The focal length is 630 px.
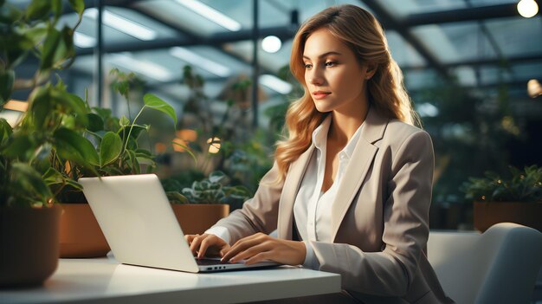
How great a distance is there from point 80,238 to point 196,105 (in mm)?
2782

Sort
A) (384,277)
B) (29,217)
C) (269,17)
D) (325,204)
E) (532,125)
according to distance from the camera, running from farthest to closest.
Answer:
1. (269,17)
2. (532,125)
3. (325,204)
4. (384,277)
5. (29,217)

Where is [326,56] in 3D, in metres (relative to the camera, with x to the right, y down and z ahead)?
(0.17, -0.30, 1.97)

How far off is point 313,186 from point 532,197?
37.5 inches

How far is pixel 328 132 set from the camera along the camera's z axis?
2.18 metres

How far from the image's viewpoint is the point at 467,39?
14.1 feet

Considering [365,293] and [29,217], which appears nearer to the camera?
[29,217]

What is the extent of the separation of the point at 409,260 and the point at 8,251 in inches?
40.2

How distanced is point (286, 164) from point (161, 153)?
2088mm

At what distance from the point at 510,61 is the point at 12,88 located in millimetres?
3670

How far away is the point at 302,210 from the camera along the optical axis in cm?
204

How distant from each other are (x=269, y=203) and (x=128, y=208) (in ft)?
2.92

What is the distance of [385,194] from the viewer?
72.8 inches

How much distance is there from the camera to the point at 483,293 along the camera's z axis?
68.7 inches

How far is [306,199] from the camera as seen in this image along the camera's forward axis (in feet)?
6.76

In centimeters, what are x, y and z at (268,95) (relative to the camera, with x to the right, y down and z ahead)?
(-2, -40, 456)

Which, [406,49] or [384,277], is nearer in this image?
[384,277]

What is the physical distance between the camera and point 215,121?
14.3ft

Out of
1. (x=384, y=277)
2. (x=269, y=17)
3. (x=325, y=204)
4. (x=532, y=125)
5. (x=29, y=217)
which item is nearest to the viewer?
(x=29, y=217)

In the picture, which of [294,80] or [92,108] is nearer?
[92,108]

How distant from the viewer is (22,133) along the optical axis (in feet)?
3.50

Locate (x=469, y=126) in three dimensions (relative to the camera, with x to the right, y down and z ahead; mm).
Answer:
(1327, -173, 4234)

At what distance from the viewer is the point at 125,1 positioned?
445 cm
